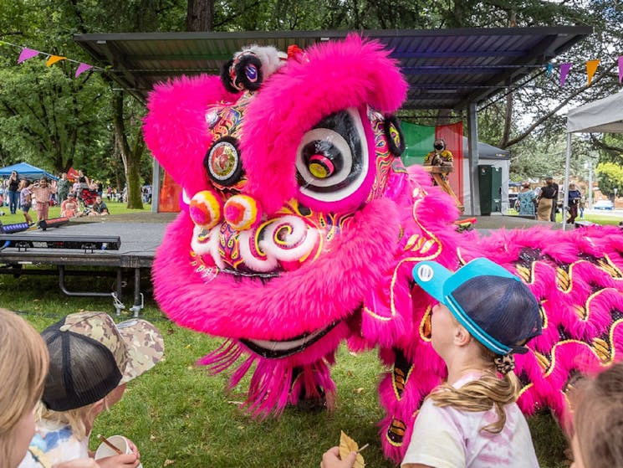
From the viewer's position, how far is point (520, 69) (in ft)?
31.7

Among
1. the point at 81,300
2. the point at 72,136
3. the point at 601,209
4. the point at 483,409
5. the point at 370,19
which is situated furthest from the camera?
the point at 601,209

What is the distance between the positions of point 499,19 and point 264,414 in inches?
450

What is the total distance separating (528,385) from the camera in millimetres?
2178

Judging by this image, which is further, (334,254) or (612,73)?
(612,73)

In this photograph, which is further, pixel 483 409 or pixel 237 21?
pixel 237 21

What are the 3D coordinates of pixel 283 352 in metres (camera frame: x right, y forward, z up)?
(-0.11, 2.04, -0.45)

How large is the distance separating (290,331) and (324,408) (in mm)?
1697

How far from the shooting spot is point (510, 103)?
633 inches

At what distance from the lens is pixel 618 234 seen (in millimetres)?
2523

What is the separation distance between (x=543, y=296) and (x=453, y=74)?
9.25 meters

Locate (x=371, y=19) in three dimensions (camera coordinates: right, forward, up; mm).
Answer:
(1227, 10914, 4362)

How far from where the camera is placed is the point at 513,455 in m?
1.24

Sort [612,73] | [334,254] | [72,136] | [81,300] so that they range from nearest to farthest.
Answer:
1. [334,254]
2. [81,300]
3. [612,73]
4. [72,136]

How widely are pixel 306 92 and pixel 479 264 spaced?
0.86 m

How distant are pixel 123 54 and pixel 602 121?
7.66 m

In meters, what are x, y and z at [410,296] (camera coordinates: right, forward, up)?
(0.36, 1.98, -0.23)

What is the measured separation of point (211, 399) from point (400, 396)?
188 centimetres

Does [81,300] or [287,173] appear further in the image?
[81,300]

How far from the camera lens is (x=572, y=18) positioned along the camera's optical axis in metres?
10.3

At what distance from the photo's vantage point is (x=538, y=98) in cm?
1480

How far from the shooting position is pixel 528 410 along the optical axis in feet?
7.25

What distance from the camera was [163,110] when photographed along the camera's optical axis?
223cm
